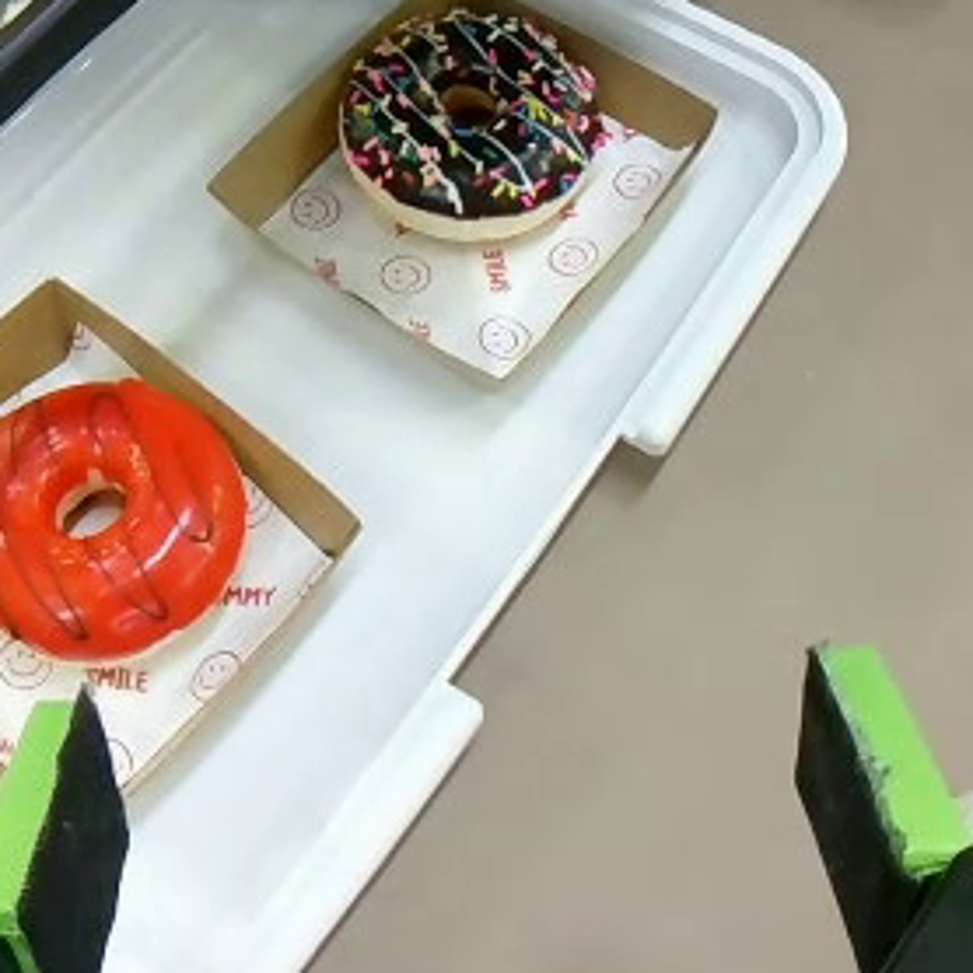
[request] To move the red glazed donut at (103, 593) onto the spot of the sprinkled donut at (470, 120) by the shortest path, which way does it go in the image, right or left?
[reply] right
[request] If the red glazed donut at (103, 593) were shoved straight toward the sprinkled donut at (470, 120), which way would it slide in the camera's view, left or right?
[reply] right
[request] If someone viewed this photo upside down, would the red glazed donut at (103, 593) look higher than the sprinkled donut at (470, 120) to them?
[reply] yes
[request] When handing tools across in bottom-to-top image order, which of the sprinkled donut at (470, 120) or the red glazed donut at (103, 593) passes over last?
[reply] the sprinkled donut
